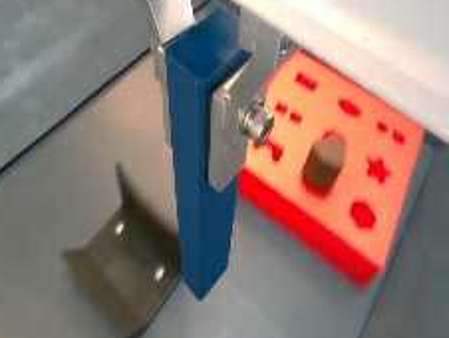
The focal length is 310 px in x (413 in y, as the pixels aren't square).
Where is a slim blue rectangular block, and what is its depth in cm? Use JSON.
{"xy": [209, 52], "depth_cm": 11.9}
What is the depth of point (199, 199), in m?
0.159
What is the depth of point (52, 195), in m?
0.460
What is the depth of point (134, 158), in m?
0.495
